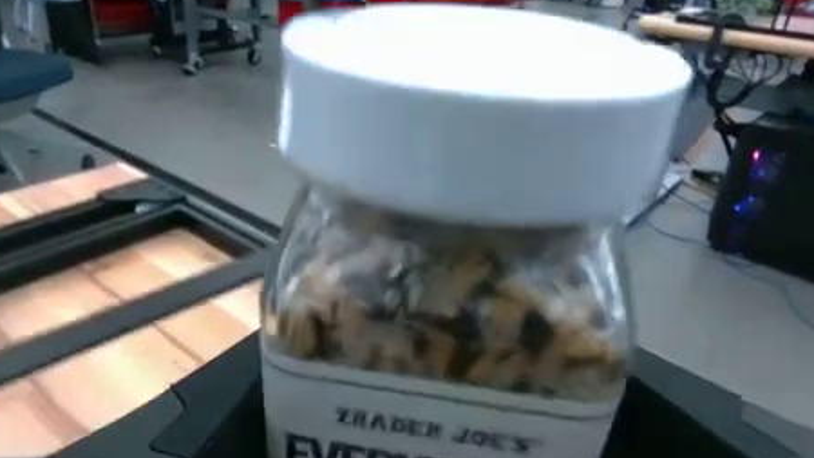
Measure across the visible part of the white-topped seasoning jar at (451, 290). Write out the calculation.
Physical size ~ 4.1 cm
Edge pixels: (271, 278), (624, 303)
Apparent size = sqrt((624 - 271)**2 + (303 - 278)**2) = 354 px
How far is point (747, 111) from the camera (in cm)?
203.6
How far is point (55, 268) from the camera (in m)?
0.464
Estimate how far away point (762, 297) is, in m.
1.895
